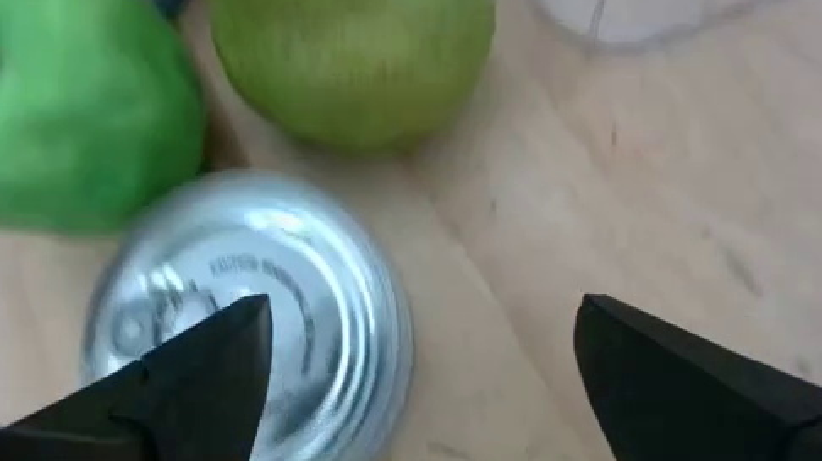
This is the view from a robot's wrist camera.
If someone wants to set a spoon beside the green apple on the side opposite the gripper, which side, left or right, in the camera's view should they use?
left
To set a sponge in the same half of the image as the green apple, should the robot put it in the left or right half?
left
